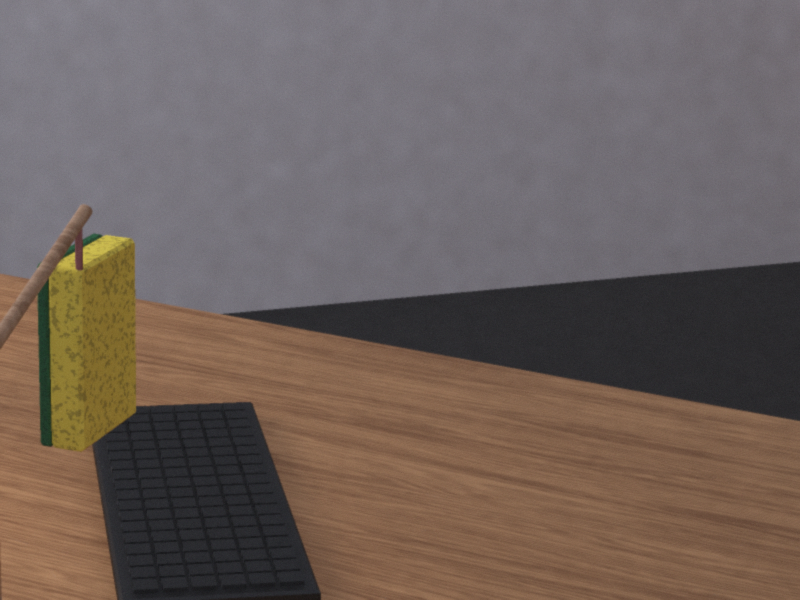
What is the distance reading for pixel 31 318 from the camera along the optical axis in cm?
204.5

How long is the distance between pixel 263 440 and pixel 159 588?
27.4cm

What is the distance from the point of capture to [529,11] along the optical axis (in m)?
4.972

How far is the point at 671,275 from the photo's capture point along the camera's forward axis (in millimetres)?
5283

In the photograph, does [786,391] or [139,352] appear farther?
[786,391]

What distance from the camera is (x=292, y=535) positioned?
156.6cm

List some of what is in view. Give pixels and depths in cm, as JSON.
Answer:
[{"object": "keyboard", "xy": [198, 508], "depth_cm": 160.7}]

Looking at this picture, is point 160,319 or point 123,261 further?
point 160,319

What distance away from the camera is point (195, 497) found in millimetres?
1625

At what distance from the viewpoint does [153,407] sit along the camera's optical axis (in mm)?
1789

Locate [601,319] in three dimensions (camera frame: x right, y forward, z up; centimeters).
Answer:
(43.7, 495.4, -4.2)

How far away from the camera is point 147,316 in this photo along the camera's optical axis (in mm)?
2060

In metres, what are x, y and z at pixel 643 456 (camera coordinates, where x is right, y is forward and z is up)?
(0.188, 1.765, -0.121)

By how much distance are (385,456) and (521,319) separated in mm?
3201

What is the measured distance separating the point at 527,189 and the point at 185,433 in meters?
3.409

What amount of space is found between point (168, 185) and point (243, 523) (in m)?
3.256

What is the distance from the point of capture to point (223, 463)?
1681mm

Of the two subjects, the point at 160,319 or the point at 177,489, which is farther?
the point at 160,319
